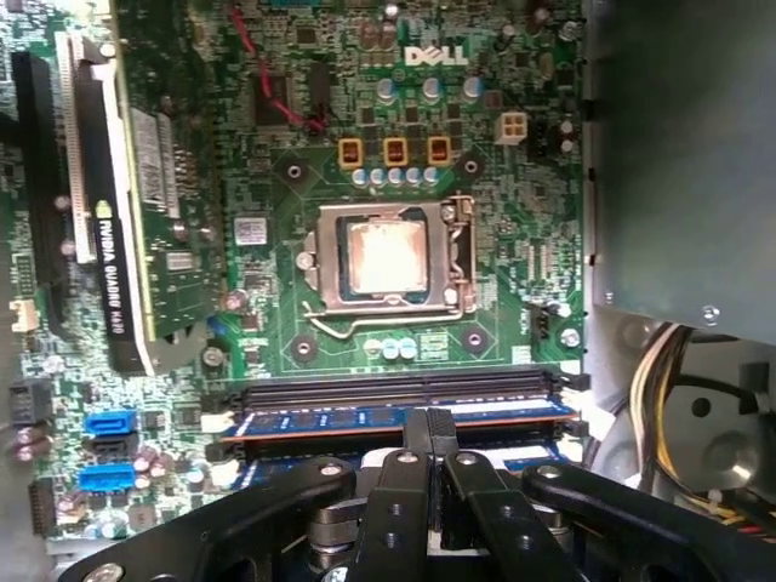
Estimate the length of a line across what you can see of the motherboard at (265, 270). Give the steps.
Real size: about 24.4 cm
Endpoints: (11, 270), (581, 270)
Size in pixels = 581 - 11 = 570 px
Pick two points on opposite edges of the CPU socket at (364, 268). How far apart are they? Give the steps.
Real size: about 7.2 cm
Endpoints: (305, 273), (473, 260)
Size in pixels = sqrt((473 - 305)^2 + (273 - 260)^2) = 169 px
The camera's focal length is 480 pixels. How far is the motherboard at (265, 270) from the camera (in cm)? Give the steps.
Depth = focal length * real size / size in pixels = 480 * 24.4 / 570 = 20.5 cm
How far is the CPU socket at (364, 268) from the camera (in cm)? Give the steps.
Depth = focal length * real size / size in pixels = 480 * 7.2 / 169 = 20.4 cm
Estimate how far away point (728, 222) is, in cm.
14.0
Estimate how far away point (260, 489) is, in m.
0.10
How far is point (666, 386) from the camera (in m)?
0.22
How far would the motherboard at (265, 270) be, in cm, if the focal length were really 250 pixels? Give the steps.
Depth = focal length * real size / size in pixels = 250 * 24.4 / 570 = 10.7 cm
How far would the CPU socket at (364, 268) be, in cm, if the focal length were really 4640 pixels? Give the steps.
Depth = focal length * real size / size in pixels = 4640 * 7.2 / 169 = 197.7 cm
